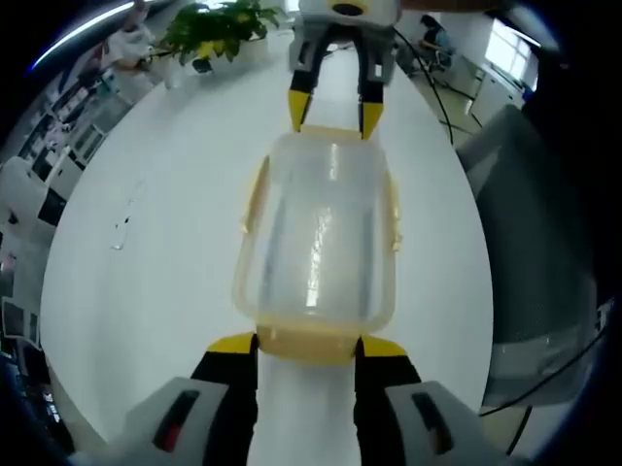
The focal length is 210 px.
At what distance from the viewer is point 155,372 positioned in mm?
167

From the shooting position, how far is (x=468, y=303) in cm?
18.7

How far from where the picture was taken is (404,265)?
212 mm

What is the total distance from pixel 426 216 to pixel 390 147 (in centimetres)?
13.1

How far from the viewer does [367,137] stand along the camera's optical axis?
17.8 cm

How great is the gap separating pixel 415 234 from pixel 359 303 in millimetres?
117

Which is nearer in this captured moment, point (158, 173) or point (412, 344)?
point (412, 344)

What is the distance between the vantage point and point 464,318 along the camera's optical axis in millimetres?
180

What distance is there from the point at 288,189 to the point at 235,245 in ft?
0.291

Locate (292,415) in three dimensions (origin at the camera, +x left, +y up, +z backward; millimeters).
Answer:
(17, -180, -154)

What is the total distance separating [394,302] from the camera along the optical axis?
19.3cm

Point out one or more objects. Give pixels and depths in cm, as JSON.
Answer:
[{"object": "lidded container", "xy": [316, 243], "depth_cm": 20.1}]

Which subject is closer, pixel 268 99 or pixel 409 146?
pixel 409 146

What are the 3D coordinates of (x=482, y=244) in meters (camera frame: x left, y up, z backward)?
(-0.251, -0.005, -0.216)

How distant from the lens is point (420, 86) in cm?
215.1

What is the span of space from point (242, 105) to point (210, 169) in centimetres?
20.0

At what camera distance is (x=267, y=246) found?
201mm

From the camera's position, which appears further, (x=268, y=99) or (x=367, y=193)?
(x=268, y=99)
